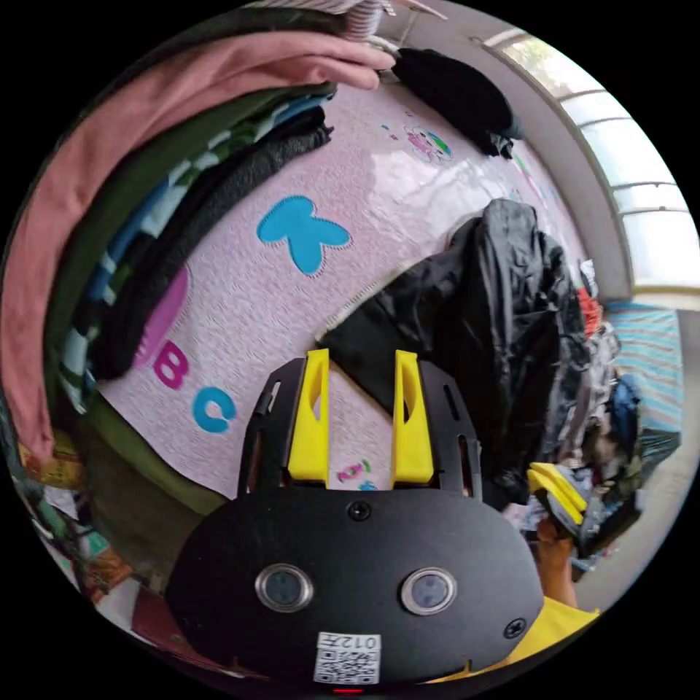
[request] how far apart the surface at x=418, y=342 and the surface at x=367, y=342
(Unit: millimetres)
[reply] Around 34 mm.
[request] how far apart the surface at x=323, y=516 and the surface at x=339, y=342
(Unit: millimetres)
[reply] Around 85 mm.
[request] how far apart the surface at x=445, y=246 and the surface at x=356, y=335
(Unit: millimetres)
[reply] Around 106 mm.
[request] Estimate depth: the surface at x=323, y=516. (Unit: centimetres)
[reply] Approximately 4.5 cm.
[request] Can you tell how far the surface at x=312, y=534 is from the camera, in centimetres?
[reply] I'd estimate 4.1 cm.
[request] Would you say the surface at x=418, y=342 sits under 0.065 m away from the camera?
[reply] No.
